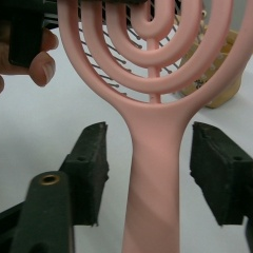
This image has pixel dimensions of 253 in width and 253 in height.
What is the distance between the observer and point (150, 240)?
0.277ft

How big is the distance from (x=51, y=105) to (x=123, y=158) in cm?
14.1

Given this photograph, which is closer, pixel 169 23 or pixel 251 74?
pixel 169 23

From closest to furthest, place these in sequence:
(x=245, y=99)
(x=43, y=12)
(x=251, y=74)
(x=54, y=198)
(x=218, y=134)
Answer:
(x=54, y=198) < (x=218, y=134) < (x=43, y=12) < (x=245, y=99) < (x=251, y=74)

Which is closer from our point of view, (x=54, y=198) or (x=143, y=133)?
(x=54, y=198)

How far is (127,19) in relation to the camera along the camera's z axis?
108mm

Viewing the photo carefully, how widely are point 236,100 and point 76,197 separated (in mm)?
290

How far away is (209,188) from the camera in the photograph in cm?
8.2

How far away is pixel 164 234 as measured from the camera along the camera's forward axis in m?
0.09

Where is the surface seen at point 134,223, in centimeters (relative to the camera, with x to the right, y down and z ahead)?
(0.3, 3.7, 8.8)

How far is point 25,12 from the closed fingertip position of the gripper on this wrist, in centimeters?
10.8

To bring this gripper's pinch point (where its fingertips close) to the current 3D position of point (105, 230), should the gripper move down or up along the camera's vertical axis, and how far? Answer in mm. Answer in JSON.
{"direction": "down", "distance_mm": 81}

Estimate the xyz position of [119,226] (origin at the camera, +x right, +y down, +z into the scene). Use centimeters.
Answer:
(-0.6, 8.4, 19.4)

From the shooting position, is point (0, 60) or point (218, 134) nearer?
point (218, 134)

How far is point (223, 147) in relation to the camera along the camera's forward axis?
0.254 ft

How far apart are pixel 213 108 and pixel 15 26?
0.793 feet

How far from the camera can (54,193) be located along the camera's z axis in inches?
2.49

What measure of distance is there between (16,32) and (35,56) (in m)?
0.02

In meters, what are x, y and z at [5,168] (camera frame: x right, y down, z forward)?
(-0.128, 0.044, 0.245)

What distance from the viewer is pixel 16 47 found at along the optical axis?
151 millimetres

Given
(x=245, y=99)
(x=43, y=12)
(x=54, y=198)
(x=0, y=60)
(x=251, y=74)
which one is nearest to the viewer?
(x=54, y=198)

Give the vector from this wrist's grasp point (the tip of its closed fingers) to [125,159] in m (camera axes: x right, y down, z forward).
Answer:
(-0.011, 0.029, 0.133)

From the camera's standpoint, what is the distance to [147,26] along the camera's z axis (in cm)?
10.0

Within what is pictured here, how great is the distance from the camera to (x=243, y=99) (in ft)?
1.01

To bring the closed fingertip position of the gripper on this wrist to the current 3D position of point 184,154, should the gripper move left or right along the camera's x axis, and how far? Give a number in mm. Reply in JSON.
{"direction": "right", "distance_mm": 52}

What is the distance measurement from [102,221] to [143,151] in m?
0.13
